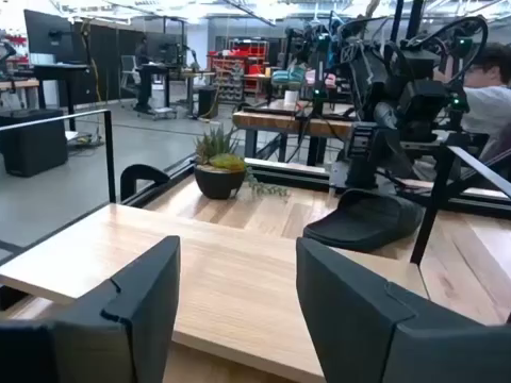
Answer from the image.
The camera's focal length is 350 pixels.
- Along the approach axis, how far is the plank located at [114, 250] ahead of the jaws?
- Roughly 9.6 inches.
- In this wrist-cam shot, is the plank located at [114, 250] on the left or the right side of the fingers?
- Left.
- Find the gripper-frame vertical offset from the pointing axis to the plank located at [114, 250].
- Down by 5.3 inches.
